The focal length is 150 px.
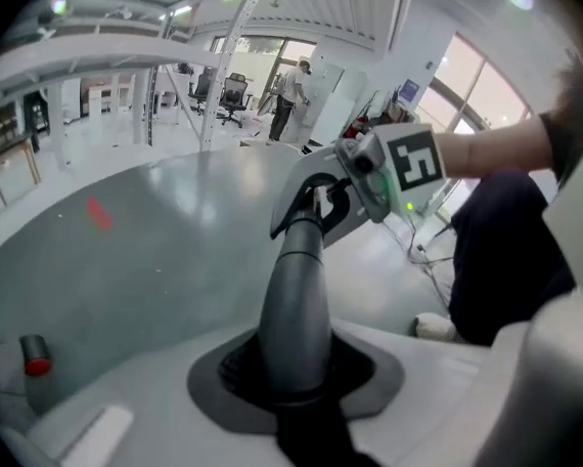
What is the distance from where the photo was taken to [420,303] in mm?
363

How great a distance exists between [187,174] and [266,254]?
1.128ft

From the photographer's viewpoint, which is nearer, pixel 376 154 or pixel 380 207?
pixel 376 154

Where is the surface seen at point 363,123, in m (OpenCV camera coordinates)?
(1.362, -2.101, 2.443)

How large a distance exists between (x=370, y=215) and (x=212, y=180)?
16.54 inches

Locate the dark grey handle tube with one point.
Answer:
(293,287)

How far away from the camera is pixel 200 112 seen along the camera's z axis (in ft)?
9.032

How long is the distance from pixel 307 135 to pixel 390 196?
11.346 feet

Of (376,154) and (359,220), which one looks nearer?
(376,154)

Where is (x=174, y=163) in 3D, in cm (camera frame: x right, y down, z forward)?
(-37.3, -23.0, 40.1)

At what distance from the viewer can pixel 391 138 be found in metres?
0.118

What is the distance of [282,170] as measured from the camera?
0.663m

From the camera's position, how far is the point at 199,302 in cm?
18.4

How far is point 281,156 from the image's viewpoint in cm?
84.1

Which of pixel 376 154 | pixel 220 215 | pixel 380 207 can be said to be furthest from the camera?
pixel 220 215

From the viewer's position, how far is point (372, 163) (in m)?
0.129

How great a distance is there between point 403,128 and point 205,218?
0.348 meters

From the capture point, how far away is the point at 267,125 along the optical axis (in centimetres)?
326.2
